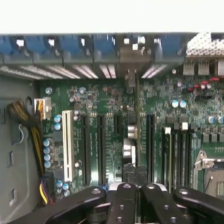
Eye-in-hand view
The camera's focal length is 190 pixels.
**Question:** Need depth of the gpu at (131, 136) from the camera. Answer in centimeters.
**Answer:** Estimated at 17.5 cm.

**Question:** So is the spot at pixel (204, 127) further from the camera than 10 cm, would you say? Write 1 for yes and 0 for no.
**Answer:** 1

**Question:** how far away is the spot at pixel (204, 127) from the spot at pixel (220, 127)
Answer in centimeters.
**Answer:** Roughly 2.1 cm in a straight line.

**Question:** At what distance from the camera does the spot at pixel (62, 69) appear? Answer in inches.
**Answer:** Estimated at 6.2 in.

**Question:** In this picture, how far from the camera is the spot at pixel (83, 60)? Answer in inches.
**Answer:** That's 5.1 in.

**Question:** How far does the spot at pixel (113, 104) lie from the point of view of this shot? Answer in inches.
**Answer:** It's 9.4 in away.

